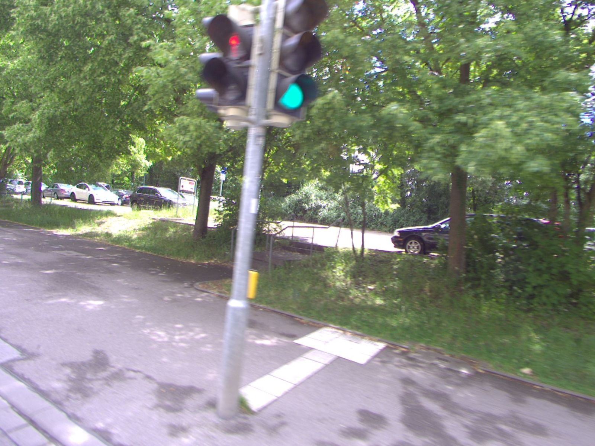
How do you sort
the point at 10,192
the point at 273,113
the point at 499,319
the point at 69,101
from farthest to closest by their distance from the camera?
the point at 10,192 → the point at 69,101 → the point at 499,319 → the point at 273,113

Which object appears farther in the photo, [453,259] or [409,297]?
[453,259]

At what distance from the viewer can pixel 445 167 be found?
4.27 metres

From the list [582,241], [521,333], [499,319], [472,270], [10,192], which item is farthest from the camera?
[10,192]

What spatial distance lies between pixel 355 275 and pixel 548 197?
5099mm

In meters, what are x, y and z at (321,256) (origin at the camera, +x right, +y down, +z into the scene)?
(0.66, 0.91, 10.25)

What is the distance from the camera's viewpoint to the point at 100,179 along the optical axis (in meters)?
15.7

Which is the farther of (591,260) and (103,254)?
(103,254)

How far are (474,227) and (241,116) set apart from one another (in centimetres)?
720

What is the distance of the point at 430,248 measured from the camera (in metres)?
10.7

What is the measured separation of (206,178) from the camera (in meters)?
12.3

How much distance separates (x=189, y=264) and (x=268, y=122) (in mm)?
7285

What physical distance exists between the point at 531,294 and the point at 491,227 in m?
2.15

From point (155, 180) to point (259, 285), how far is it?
145 feet

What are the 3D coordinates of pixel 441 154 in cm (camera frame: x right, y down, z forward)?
(162, -74, 415)

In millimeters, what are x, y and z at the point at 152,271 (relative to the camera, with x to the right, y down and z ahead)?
(-3048, 984, 7717)

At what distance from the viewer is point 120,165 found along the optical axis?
23338 mm

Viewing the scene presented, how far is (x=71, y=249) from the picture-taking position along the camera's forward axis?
9.50m

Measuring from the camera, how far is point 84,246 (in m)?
10.4

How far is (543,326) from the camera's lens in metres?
6.01

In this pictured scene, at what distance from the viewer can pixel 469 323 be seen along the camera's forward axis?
5.96m

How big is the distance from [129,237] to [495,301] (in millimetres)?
11067

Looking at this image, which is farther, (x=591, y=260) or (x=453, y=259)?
(x=453, y=259)
